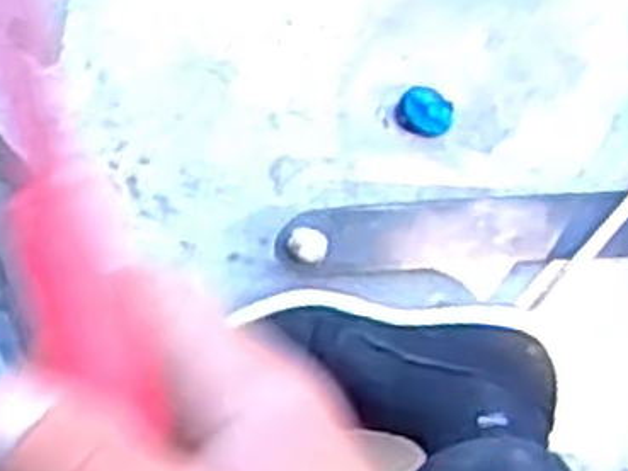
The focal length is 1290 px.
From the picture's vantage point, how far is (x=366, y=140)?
0.990m

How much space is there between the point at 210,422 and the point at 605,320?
80.9 cm

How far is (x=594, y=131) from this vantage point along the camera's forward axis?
1.017 meters

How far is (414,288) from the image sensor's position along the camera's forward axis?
3.288 feet

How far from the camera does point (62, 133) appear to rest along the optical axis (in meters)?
0.955

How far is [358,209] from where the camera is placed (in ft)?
3.240

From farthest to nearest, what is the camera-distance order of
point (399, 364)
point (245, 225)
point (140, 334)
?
1. point (245, 225)
2. point (399, 364)
3. point (140, 334)

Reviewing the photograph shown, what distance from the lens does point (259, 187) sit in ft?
3.216

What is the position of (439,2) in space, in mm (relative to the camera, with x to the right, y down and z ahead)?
(96, -177, 983)

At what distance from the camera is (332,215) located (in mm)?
962

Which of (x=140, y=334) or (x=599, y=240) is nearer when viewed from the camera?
(x=140, y=334)

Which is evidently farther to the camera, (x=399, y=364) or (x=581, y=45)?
(x=581, y=45)

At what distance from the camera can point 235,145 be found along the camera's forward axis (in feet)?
3.185

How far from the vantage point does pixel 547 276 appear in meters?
1.018

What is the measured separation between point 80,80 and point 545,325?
0.404 metres

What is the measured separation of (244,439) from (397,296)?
2.514 feet

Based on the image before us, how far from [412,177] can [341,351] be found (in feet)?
0.541

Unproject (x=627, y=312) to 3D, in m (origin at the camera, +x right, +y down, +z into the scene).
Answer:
(0.246, 0.060, 1.023)

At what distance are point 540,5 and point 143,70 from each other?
312mm

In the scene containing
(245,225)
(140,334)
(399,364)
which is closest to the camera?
(140,334)

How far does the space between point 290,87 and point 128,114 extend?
4.81 inches

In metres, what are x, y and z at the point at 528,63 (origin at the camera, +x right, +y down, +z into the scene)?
(0.167, -0.134, 1.010)
